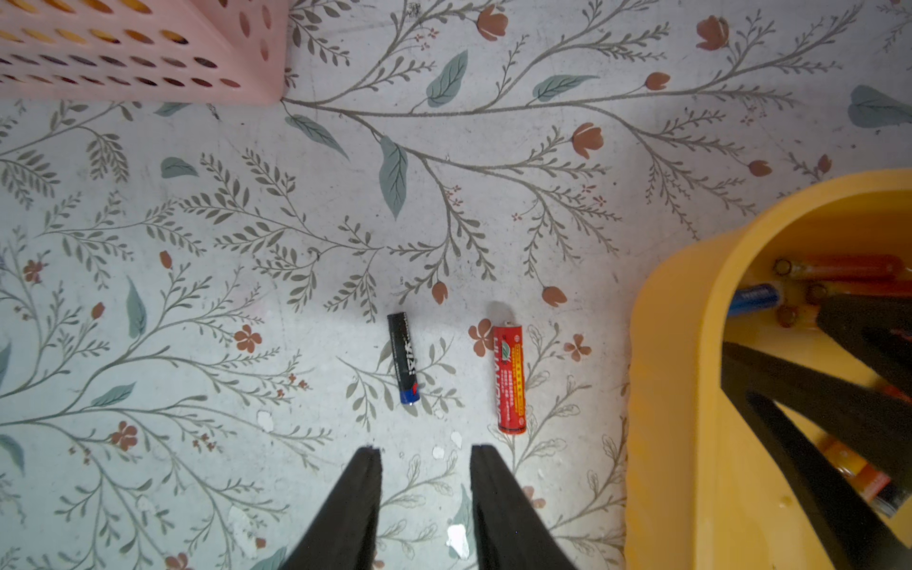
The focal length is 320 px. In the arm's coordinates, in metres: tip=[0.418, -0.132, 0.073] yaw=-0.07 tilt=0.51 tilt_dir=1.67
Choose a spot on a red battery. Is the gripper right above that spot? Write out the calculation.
Red battery: at (508, 335)
Spot straight below the gripper: (448, 389)
Offset right in the picture: about 0.029 m
Offset up in the picture: about 0.028 m
Picture right, in the arm's axes = (cos(yaw), sin(yaw)) = (cos(-0.07), sin(-0.07)) = (0.998, -0.070)
Picture up, in the arm's axes = (-sin(yaw), cos(yaw)) = (0.070, 0.998)
Move = offset right * picture right + offset up * picture up = 0.029 * (0.998, -0.070) + 0.028 * (0.070, 0.998) = (0.031, 0.026) m
New position = tip + move = (0.418, -0.132) + (0.031, 0.026) = (0.449, -0.106) m
Length of the move = sqrt(0.031^2 + 0.026^2) = 0.040 m
Lined up (within 0.02 m)? 0.040 >= 0.02, so no
